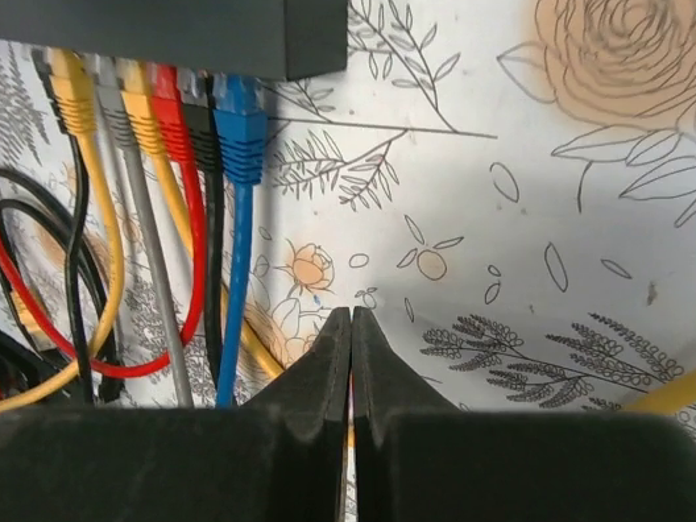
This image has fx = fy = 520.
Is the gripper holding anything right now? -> No, its dark jaws don't appear to be holding anything.
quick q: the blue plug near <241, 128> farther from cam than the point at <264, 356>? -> No
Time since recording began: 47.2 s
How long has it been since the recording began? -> It has been 47.2 seconds since the recording began.
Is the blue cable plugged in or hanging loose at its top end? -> Plugged in
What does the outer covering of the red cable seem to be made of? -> Plastic or rubber
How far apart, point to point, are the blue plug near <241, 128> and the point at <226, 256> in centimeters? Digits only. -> 6.7
